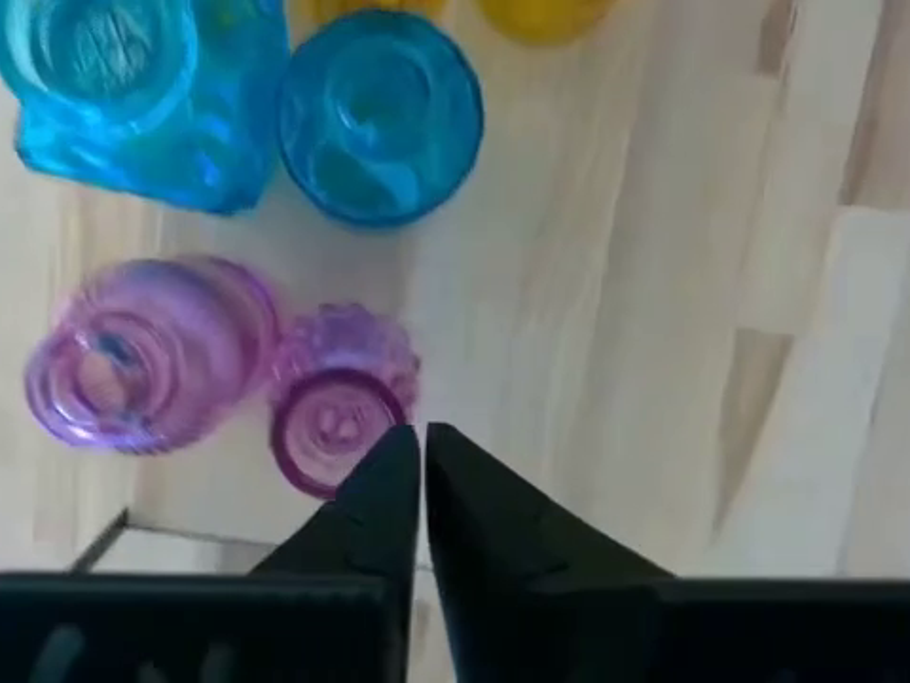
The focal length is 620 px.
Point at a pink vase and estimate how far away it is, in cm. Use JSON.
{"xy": [148, 361], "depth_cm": 16.2}
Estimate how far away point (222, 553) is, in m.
0.331
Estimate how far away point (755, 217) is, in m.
0.312
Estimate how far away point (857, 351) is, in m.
0.323
